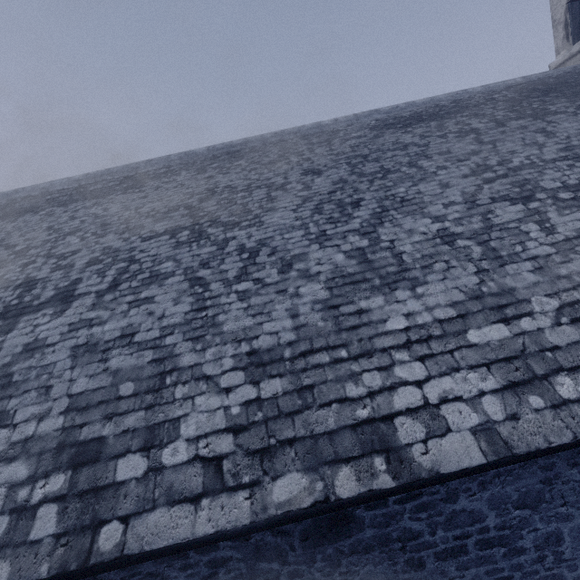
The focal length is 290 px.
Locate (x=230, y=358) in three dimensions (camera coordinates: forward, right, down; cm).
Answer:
(408, -84, 96)

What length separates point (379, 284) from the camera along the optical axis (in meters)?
4.59

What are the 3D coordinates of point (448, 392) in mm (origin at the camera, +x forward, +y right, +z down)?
(3441, 1877, 1221)

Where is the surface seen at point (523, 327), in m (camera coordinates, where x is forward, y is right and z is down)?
(3.84, 3.09, 0.50)

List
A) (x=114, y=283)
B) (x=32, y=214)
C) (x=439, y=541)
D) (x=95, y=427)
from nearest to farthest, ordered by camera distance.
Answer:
(x=439, y=541) → (x=95, y=427) → (x=114, y=283) → (x=32, y=214)

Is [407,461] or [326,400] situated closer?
[407,461]

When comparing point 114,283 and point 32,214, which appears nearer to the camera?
point 114,283

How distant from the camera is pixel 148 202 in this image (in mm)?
7395

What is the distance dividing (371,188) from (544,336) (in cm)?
409

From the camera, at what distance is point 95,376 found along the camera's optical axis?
4.16 meters

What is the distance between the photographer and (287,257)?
17.1 ft

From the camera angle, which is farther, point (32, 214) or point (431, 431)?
point (32, 214)

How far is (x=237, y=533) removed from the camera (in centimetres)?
290

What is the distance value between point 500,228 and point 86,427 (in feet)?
22.9

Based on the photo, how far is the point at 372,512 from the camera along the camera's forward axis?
3.16 meters

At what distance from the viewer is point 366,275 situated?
4738 mm

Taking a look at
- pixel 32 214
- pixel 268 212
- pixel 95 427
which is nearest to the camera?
pixel 95 427

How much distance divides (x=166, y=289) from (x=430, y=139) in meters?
7.27

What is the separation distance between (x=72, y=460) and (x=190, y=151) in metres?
8.14

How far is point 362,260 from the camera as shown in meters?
4.95

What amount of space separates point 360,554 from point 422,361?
7.44 ft

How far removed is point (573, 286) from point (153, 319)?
6.29m

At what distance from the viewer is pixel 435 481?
2975 mm
